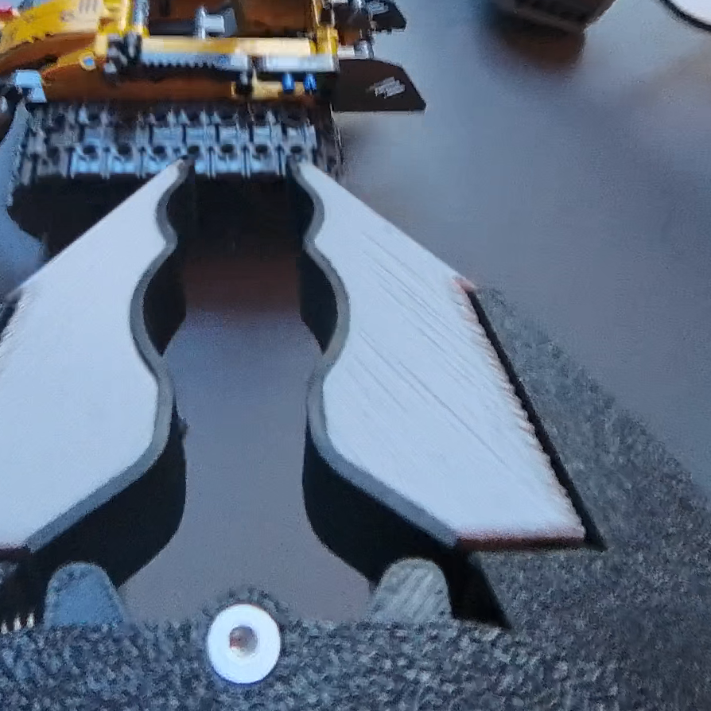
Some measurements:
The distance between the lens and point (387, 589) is 66 millimetres.
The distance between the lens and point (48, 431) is 72 millimetres.
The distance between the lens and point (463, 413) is 83 millimetres.
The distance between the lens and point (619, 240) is 284 millimetres.
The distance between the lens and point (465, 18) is 331 millimetres.
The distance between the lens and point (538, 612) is 67 millimetres.
